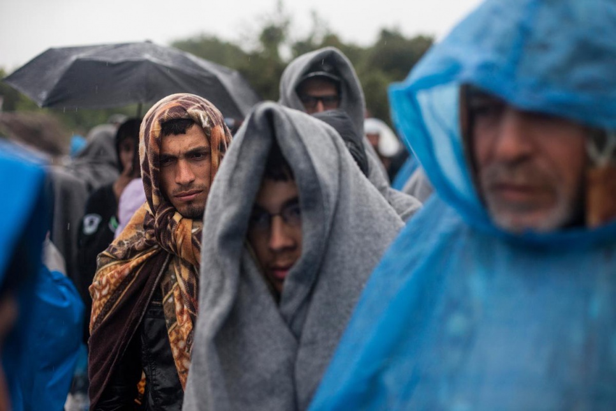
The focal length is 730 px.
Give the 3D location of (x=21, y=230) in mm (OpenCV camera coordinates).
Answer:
(-661, 58, 1690)

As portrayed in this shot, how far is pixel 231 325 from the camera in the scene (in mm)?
2148

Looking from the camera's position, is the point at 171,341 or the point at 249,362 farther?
the point at 171,341

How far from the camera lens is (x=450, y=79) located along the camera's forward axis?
1.68m

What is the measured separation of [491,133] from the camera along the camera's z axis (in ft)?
5.49

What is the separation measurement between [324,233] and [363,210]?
19cm

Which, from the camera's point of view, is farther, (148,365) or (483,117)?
(148,365)

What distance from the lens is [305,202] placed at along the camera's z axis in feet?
7.04

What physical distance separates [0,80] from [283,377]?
4806 mm

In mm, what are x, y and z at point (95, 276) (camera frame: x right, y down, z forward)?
(-1003, 335, 3459)

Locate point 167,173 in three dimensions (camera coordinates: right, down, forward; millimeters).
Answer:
(-635, -142, 3311)

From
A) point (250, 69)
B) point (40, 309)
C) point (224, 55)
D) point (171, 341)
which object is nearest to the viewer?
point (171, 341)

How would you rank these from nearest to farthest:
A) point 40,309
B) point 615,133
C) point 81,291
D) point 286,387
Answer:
point 615,133 → point 286,387 → point 40,309 → point 81,291

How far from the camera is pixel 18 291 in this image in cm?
179

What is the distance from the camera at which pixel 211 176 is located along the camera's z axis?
332 cm

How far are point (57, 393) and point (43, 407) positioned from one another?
0.18 meters

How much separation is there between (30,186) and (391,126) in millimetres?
24566

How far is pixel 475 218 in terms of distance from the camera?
5.61 feet

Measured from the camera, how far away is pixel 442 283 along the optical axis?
1779 mm

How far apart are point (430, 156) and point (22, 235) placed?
3.36 feet

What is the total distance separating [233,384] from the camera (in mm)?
2104

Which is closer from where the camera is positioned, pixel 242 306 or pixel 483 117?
pixel 483 117

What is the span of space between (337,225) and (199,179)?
126 centimetres
